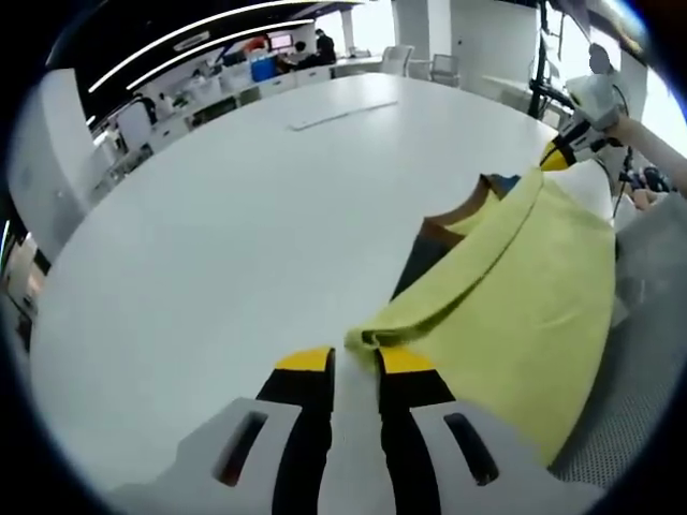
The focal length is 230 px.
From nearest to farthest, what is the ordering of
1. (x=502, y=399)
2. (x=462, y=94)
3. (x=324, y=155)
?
(x=502, y=399), (x=324, y=155), (x=462, y=94)

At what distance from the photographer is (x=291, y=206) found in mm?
242

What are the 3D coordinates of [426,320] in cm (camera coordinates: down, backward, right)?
(4.6, -14.2, 5.0)

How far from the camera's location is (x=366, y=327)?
5.34 inches

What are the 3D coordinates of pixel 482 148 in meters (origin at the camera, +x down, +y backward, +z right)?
(-0.173, -0.310, 0.219)

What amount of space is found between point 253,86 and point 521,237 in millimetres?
2408

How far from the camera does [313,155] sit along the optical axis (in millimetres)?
319

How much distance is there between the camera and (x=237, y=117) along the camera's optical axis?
60.7 cm

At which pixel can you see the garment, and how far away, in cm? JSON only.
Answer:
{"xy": [515, 300], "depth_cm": 14.0}

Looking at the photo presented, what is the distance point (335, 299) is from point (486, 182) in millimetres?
226

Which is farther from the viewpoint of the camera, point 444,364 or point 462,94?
point 462,94

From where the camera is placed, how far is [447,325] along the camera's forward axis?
0.454ft

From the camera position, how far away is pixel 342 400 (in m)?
0.119

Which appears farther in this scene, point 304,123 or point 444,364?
point 304,123

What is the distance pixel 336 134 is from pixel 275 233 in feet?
0.806

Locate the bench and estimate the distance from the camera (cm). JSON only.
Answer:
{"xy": [236, 215], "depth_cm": 24.4}

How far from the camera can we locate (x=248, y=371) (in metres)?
0.132

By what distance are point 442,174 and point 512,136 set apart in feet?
0.972

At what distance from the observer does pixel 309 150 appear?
13.04 inches
